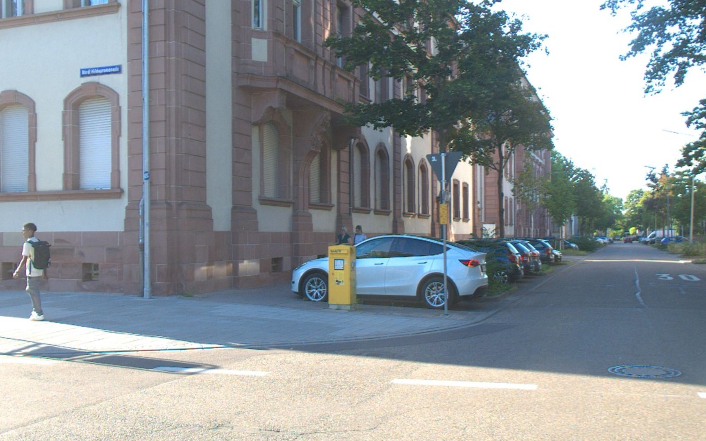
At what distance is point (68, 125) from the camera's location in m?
18.2

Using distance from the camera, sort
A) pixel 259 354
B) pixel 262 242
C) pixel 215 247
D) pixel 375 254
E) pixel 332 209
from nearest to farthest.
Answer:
pixel 259 354 → pixel 375 254 → pixel 215 247 → pixel 262 242 → pixel 332 209

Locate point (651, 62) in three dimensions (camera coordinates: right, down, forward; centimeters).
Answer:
(809, -408, 1982)

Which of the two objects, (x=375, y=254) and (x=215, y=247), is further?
(x=215, y=247)

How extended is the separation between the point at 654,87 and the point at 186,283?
46.7ft

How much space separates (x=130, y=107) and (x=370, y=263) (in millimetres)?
6823

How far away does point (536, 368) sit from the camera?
835 cm

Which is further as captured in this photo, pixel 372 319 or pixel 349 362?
pixel 372 319

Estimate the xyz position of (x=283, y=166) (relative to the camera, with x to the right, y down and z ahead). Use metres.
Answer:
(-2.19, -1.61, 22.81)

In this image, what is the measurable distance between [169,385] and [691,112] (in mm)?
28010

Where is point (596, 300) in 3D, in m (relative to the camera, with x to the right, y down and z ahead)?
(5.89, 1.84, 17.58)

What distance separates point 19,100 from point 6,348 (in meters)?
10.5

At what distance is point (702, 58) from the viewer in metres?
21.7

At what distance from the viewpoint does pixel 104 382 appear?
7796 mm

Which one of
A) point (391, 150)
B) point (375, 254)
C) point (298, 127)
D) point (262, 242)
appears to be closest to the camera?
point (375, 254)

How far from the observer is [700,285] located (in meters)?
22.2

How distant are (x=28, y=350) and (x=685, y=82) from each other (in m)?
19.1

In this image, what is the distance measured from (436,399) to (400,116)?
15.9 meters

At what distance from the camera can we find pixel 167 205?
16937 millimetres

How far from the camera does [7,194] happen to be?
1875cm

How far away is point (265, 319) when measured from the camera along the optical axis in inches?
519

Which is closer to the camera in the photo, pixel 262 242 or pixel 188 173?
pixel 188 173

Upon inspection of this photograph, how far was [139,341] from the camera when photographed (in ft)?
35.5
